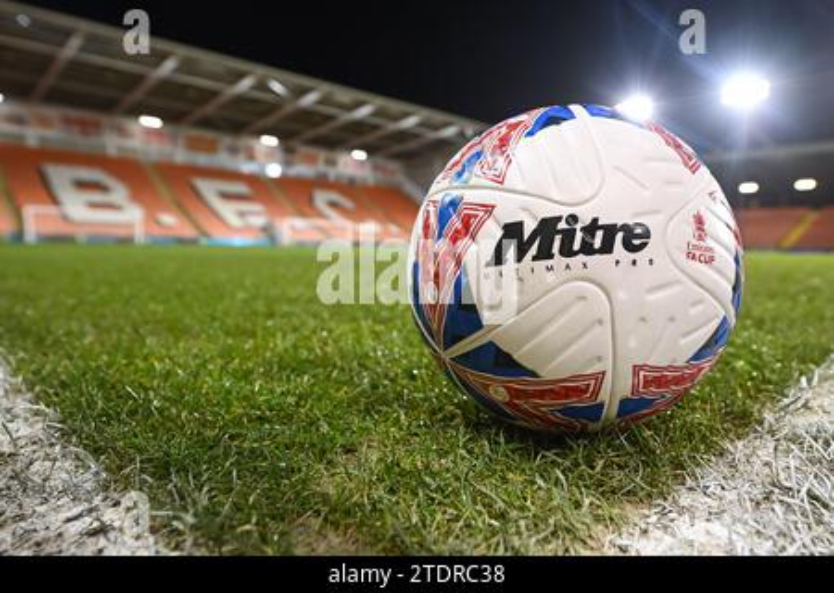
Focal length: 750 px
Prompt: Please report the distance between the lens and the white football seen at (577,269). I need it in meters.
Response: around 0.495 m

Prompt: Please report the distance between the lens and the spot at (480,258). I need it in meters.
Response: around 0.502 m

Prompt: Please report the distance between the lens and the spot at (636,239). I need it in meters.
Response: around 0.495 m

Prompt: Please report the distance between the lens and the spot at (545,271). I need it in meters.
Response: around 0.496 m

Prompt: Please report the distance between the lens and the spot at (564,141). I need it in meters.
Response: around 0.504 m

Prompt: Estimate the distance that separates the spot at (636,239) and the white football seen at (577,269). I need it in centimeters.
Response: around 4.4 cm

